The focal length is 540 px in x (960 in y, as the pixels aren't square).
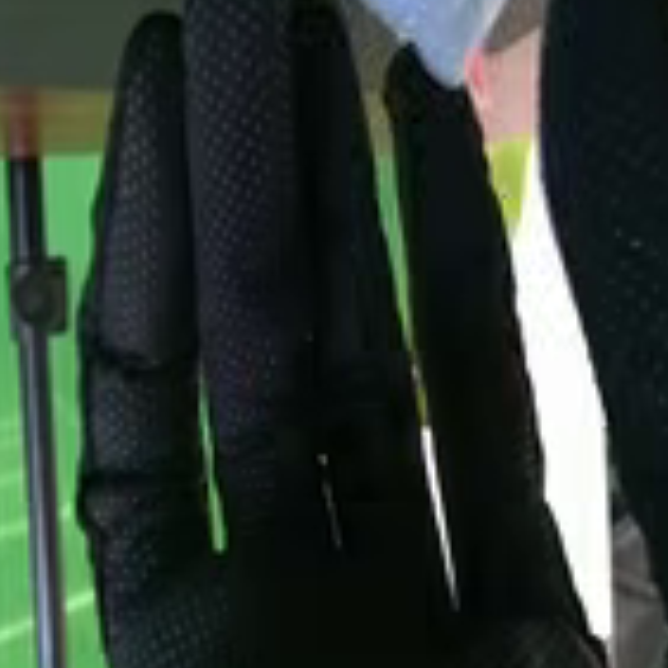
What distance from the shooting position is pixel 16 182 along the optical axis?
362 mm

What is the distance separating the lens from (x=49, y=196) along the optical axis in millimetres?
1030

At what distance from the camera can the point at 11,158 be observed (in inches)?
14.25

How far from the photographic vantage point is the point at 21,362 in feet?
1.217

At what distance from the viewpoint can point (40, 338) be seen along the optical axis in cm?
37.2

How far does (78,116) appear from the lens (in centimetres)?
30.0
